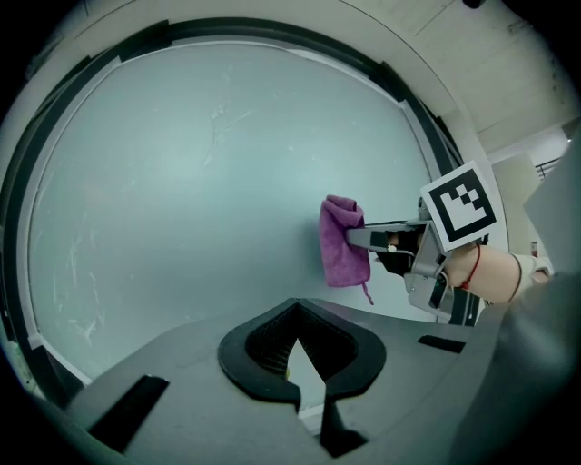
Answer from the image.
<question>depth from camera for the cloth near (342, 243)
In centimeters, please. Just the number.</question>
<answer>20.3</answer>
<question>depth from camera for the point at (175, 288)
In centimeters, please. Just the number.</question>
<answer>16.1</answer>
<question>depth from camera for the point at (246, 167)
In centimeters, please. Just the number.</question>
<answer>21.5</answer>
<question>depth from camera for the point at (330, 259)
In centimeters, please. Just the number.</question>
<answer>20.2</answer>
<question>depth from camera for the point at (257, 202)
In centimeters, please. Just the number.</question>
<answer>21.4</answer>
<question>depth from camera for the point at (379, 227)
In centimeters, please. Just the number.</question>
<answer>15.2</answer>
